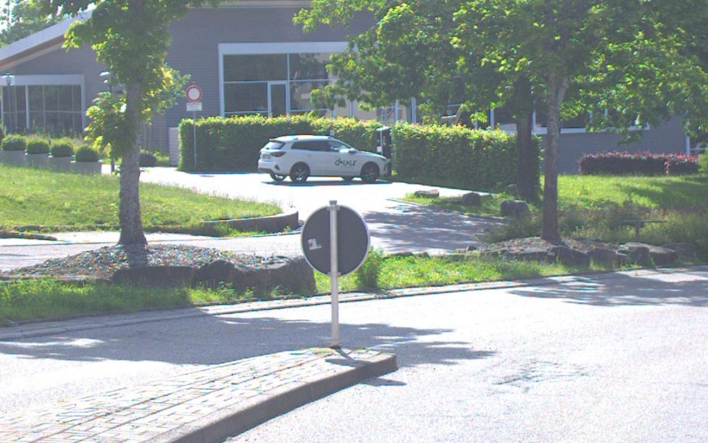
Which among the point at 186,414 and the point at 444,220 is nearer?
the point at 186,414

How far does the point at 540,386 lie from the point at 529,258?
23386 mm

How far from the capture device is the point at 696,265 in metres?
43.2

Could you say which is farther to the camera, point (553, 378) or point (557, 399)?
point (553, 378)

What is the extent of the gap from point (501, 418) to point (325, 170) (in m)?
57.7

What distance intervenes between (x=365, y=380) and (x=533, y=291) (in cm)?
1755

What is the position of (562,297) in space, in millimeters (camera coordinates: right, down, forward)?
(3129, 1140, 31953)

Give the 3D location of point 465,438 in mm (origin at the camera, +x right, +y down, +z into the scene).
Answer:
(681, 1323, 13060)

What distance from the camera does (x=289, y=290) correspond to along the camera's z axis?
29.0 m

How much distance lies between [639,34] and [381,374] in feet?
83.8

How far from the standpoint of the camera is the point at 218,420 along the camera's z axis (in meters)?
12.5

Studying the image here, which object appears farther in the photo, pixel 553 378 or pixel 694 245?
pixel 694 245

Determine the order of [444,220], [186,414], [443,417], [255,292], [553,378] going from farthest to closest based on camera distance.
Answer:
1. [444,220]
2. [255,292]
3. [553,378]
4. [443,417]
5. [186,414]

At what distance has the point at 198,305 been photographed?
26.3 metres

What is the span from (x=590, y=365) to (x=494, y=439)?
21.5ft

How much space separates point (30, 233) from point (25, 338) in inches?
987

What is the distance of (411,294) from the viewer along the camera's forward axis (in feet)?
103

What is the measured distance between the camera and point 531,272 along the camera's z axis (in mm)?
36917

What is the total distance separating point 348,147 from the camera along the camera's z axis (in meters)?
72.2

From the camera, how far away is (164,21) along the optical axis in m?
29.0

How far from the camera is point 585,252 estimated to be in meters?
40.6

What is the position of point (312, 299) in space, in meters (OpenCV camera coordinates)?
(-0.56, 1.05, 28.79)

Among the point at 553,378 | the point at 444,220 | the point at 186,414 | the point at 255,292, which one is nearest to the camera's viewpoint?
the point at 186,414
